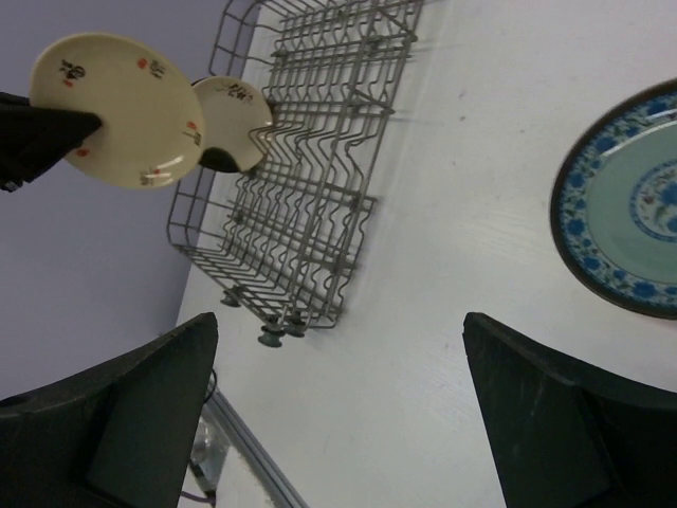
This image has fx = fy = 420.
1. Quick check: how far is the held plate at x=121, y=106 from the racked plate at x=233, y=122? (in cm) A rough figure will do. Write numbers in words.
Twenty-eight centimetres.
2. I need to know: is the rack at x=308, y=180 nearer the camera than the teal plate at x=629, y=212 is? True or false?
False.
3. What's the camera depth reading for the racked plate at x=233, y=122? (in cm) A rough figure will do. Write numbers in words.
Sixty-six centimetres.
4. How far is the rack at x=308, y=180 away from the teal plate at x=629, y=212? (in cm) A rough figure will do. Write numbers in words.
Forty-two centimetres.
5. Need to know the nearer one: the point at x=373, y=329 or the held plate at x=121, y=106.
The held plate at x=121, y=106.
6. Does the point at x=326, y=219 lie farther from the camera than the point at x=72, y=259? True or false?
False.
